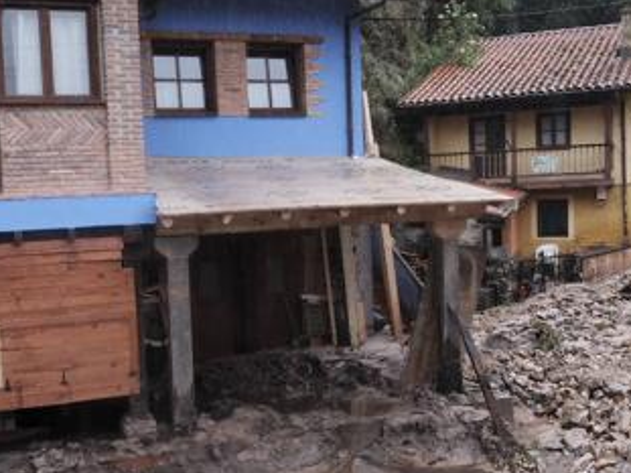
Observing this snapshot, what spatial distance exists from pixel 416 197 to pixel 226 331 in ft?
17.8

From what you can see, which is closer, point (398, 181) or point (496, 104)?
point (398, 181)

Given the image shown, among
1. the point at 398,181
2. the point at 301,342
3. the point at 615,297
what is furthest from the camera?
the point at 615,297

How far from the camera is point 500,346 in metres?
15.8

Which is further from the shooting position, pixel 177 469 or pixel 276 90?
pixel 276 90

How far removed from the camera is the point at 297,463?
397 inches

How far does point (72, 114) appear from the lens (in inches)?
375

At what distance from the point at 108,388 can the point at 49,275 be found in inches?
60.7

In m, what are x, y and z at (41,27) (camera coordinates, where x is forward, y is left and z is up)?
(9.37, 3.10, 2.37)

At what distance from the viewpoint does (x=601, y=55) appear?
26033 millimetres

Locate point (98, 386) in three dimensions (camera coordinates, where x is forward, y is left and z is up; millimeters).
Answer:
(9915, 2579, -1781)

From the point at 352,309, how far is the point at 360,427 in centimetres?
452

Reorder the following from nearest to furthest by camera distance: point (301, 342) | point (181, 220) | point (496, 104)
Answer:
point (181, 220)
point (301, 342)
point (496, 104)

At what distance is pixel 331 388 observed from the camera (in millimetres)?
12454

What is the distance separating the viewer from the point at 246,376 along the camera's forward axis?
13.2 m

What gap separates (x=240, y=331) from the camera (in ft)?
49.1

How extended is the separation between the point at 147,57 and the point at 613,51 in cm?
1812

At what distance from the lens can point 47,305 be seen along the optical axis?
9.61m

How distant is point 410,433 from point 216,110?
5636mm

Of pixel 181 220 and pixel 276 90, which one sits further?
pixel 276 90

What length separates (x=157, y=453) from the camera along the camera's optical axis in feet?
31.6

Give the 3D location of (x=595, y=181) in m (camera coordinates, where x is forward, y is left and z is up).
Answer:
(25.07, -8.24, 1.62)

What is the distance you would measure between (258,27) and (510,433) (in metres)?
7.11
